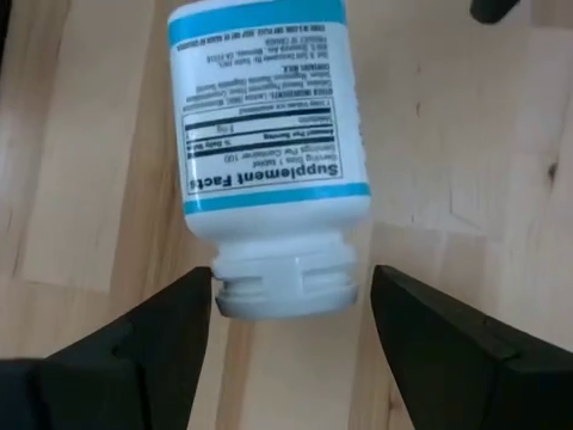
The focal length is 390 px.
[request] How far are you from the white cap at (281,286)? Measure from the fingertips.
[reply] It measures 0.020m.
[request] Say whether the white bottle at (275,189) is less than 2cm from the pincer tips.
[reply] no
